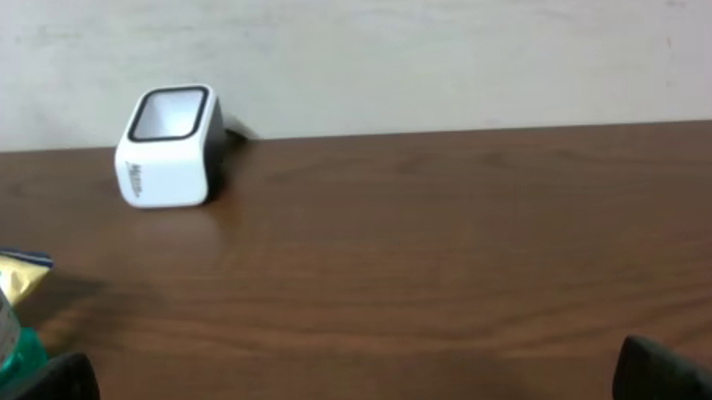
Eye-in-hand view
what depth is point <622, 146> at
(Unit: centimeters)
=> 53.2 centimeters
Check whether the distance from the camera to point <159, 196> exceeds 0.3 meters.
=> yep
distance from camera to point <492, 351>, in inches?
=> 12.4 inches
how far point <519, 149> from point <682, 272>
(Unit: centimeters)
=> 21.8 centimeters
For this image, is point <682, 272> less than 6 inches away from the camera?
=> nope
